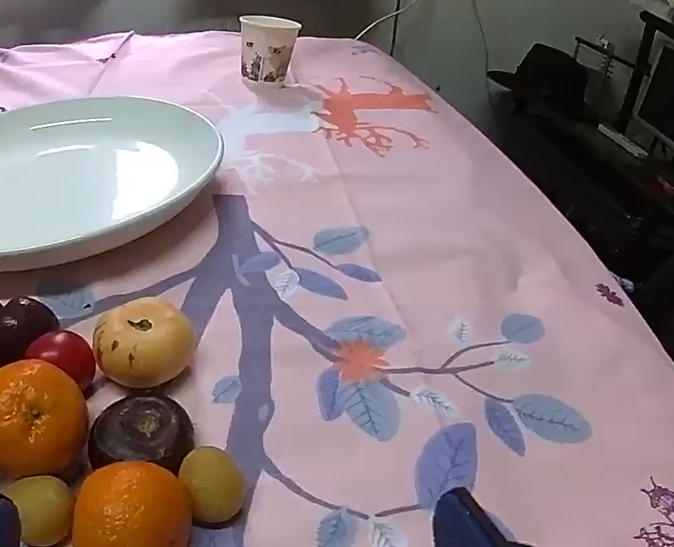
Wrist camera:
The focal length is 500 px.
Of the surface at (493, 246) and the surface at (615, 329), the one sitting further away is the surface at (493, 246).
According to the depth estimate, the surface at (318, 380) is 23.0 cm from the camera.
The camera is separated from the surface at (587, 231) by 101.4 cm.
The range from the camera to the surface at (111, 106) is 40.9 cm.
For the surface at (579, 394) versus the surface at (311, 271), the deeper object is the surface at (311, 271).
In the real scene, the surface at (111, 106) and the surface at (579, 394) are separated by 43.4 cm, point to point.
